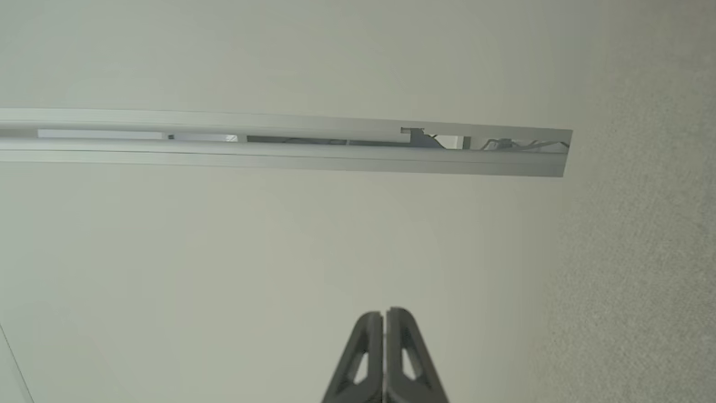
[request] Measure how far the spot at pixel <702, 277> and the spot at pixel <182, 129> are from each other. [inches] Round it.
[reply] Looks like 27 in.
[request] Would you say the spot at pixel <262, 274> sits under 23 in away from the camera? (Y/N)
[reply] N
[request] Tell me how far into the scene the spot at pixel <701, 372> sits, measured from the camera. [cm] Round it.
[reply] Somewhere near 18 cm.
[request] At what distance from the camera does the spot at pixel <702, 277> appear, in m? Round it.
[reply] Somewhere near 0.19 m.
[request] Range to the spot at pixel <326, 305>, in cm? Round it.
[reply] It's 78 cm away.
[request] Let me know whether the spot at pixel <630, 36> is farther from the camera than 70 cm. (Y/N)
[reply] N
